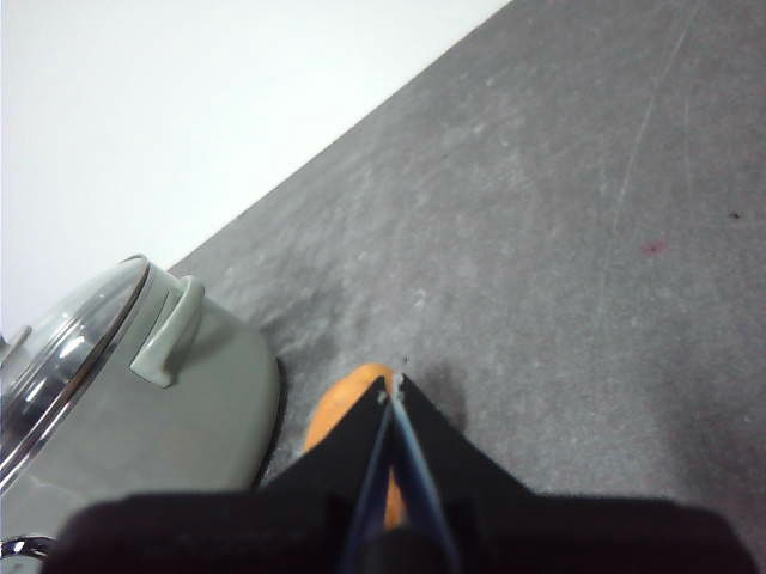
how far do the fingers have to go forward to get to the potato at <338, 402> 98 millimeters
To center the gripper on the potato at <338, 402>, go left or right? left
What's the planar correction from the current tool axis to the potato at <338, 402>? left 25 millimeters, down 69 millimeters
